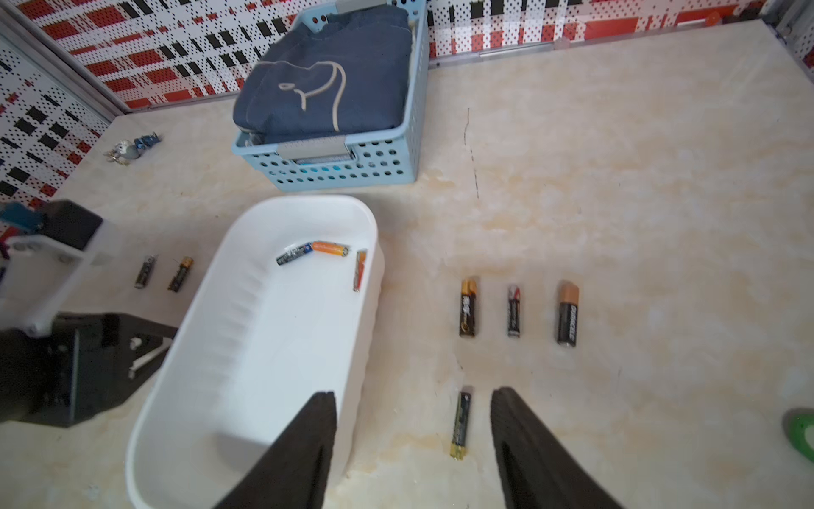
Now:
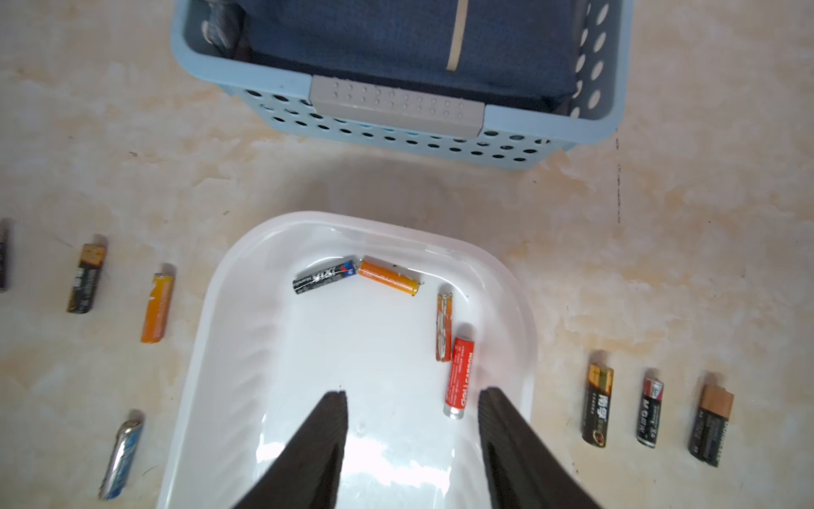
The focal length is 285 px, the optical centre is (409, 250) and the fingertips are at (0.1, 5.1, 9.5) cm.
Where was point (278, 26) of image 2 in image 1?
[271, 134]
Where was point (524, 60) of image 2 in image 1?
[366, 117]
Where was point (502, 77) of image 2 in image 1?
[359, 127]
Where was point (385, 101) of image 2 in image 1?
[304, 144]
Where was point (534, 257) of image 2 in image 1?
[422, 227]
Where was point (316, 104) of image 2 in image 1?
[279, 152]
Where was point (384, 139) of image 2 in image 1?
[329, 179]
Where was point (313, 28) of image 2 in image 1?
[282, 130]
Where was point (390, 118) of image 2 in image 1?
[308, 151]
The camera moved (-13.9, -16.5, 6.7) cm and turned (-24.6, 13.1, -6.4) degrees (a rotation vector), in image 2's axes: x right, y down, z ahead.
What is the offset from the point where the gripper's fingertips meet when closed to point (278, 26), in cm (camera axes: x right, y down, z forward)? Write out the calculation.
Same point in image 1: (271, 134)
Lens distortion: small
Without the rotation = (271, 134) rotated by (24.6, -13.1, 6.4) degrees = (125, -137)
Parallax in y = -137 - 26 = -163 px
Pixels from centre = -137 - 250 = -387 px
Depth = (focal length * move down - pixels from centre * move ahead) / parallax = (285 * (-16.5) - (-387) * 6.7) / (-163) = (-4702.5 - (-2592.9)) / (-163) = -2109.6 / (-163) = 12.9 cm
Right of the camera ~ -6.0 cm
Down from the camera ~ -9.5 cm
From the fingertips = (right, down, depth) - fingertips = (-6.0, -9.5, 12.9) - (0.1, 5.1, 9.5) = (-6.1, -14.6, 3.4) cm
Between the fingers? no
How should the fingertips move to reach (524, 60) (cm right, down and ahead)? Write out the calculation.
Same point in image 1: (366, 117)
Lens distortion: small
Without the rotation = (366, 117) rotated by (24.6, -13.1, 6.4) degrees = (293, -118)
Parallax in x = 293 - 524 = -231 px
Pixels from centre = 293 - 409 = -116 px
Depth = (focal length * move right - pixels from centre * move ahead) / parallax = (285 * (-13.9) - (-116) * 6.7) / (-231) = (-3961.5 - (-777.2)) / (-231) = -3184.3 / (-231) = 13.8 cm
Right of the camera ~ 5.6 cm
Down from the camera ~ -8.6 cm
From the fingertips = (right, down, depth) - fingertips = (5.6, -8.6, 13.8) - (0.1, 5.1, 9.5) = (5.5, -13.7, 4.3) cm
Between the fingers? no
